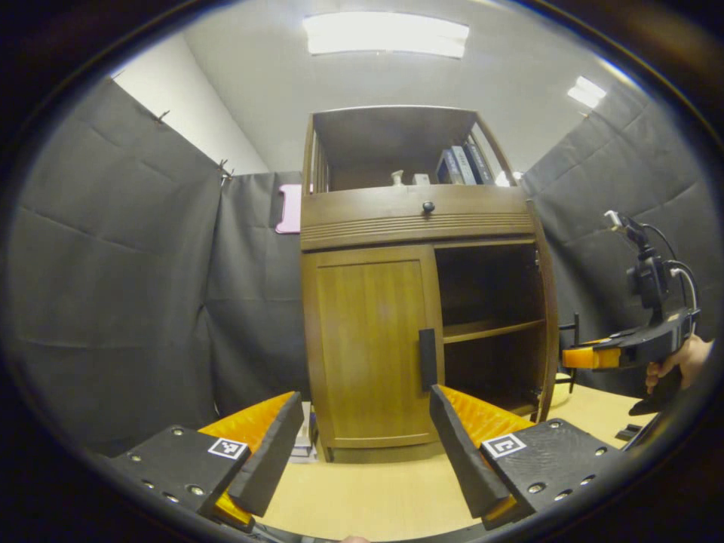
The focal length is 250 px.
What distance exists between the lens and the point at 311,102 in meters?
1.729

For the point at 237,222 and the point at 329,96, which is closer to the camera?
the point at 237,222

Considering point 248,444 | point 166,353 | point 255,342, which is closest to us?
point 248,444

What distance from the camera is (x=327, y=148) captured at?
942 mm

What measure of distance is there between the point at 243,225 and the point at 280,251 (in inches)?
11.63

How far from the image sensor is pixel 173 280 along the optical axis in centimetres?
82.1

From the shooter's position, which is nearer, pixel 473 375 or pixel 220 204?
pixel 473 375

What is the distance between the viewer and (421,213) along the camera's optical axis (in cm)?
54.5

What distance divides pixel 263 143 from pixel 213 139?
0.867m

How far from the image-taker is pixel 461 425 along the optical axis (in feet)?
0.297

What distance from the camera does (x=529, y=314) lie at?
54.0 cm

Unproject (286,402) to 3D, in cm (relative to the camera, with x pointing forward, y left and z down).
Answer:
(13.1, 4.9, 9.7)

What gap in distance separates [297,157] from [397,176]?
2.206 m

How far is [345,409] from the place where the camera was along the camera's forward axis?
461 mm

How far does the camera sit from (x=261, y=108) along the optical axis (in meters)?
1.724

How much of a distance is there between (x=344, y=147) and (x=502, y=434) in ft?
3.698

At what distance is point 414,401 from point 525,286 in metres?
0.453

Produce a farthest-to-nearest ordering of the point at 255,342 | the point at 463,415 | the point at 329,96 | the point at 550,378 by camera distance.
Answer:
the point at 329,96
the point at 255,342
the point at 550,378
the point at 463,415

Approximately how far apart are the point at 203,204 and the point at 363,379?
131.2 cm

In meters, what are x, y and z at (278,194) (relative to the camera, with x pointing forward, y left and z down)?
(1.395, 0.527, -0.557)

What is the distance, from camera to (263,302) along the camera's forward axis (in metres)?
1.119

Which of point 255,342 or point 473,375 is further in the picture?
point 255,342

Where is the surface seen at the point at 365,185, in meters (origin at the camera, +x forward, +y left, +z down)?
(1.025, -0.015, -0.438)
